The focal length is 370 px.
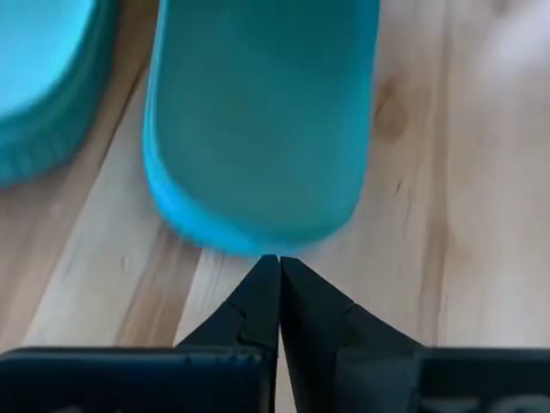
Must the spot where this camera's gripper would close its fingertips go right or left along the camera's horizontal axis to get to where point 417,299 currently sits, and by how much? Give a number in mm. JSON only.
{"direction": "right", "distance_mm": 54}

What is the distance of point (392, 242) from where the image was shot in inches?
6.26

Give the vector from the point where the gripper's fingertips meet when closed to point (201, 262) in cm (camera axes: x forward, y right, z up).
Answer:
(2.3, -3.0, 0.0)

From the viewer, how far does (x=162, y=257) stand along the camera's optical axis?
0.129 meters

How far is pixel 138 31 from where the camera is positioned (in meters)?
0.158

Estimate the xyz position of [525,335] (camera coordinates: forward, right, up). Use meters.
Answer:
(0.162, 0.106, -0.055)

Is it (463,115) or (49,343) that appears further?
(463,115)

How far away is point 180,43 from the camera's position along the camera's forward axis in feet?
0.429

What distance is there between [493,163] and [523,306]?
70 mm

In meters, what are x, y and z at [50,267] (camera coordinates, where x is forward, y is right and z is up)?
(0.117, -0.074, -0.020)

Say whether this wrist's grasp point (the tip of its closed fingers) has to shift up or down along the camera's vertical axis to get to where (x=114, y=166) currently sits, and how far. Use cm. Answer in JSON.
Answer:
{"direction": "up", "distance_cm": 3.5}

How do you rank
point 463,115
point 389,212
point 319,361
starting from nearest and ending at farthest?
point 319,361 → point 389,212 → point 463,115

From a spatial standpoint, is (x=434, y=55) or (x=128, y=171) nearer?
(x=128, y=171)

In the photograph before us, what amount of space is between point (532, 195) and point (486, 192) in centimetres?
2.8

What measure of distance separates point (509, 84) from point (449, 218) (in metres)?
0.100

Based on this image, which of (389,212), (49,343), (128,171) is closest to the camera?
(49,343)

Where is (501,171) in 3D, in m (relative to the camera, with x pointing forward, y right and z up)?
(0.191, 0.112, 0.017)

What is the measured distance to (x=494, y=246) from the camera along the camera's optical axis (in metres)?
0.174

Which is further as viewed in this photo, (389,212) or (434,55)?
(434,55)

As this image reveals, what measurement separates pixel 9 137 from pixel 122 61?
63 mm

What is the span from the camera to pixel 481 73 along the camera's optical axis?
0.211 m

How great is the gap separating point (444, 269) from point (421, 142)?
0.061 m

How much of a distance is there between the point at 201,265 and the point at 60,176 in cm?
6.0

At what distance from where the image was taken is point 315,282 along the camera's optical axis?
0.286 feet

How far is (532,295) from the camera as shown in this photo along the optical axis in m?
0.171

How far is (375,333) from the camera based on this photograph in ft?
0.208

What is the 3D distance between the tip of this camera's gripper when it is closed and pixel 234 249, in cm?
2.8
